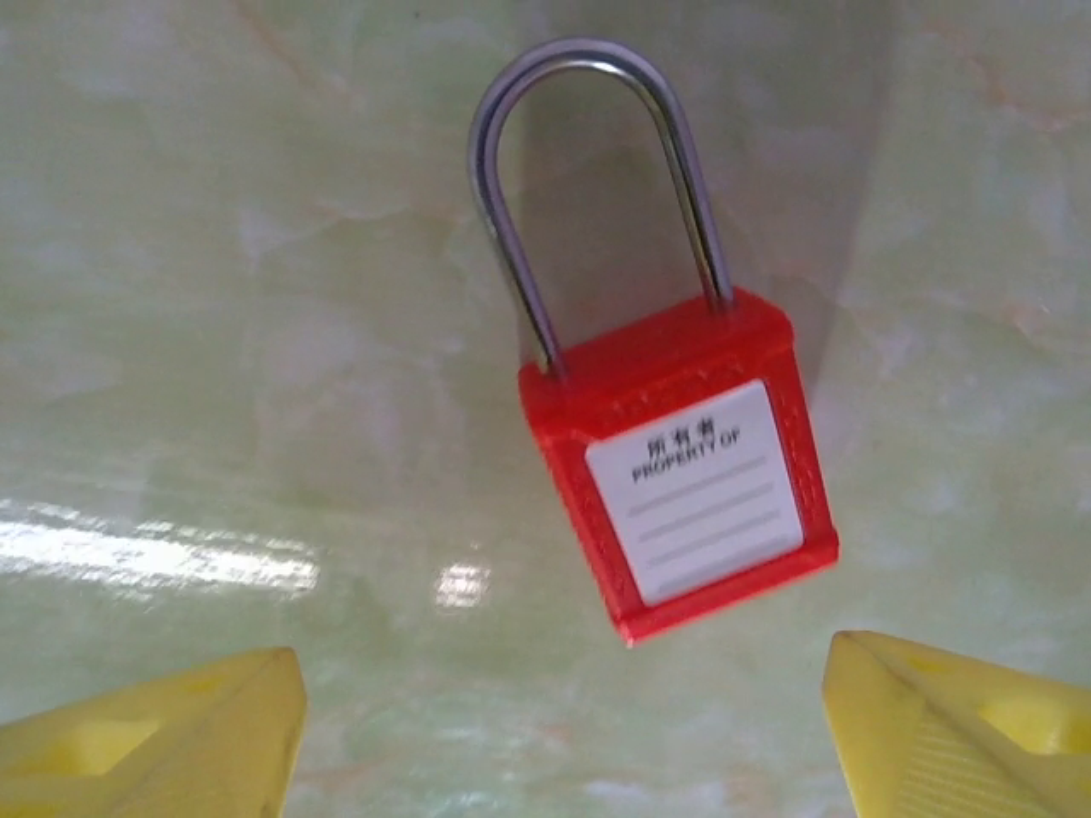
(1) How long would the padlock be if I held it up to a ruler in centimeters? No need to be exact.
Solution: 9
(2) Between the shackle @ (563, 55) and the padlock @ (669, 421), how far is it in centimeters? No need to be exact.
Solution: 5
(3) need width of the padlock
Use centimeters. No need to be exact.
Solution: 3
